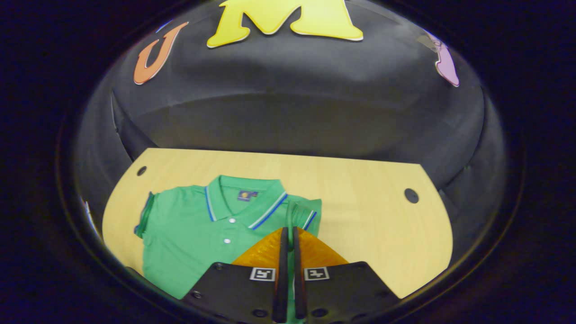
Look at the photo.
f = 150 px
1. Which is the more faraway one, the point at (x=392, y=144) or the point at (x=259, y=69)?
The point at (x=392, y=144)
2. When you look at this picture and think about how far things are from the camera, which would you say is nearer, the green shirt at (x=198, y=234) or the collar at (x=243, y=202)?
The green shirt
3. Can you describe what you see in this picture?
A green short-sleeved polo shirt lies on a light wooden table in front of my gripper, with a black backdrop behind it that has colourful letters on it.
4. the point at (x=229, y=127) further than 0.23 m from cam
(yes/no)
Yes
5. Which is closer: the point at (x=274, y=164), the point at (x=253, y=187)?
The point at (x=253, y=187)
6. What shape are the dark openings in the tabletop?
They are round.
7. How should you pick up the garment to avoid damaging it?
Pinch the fabric gently and lift slowly.
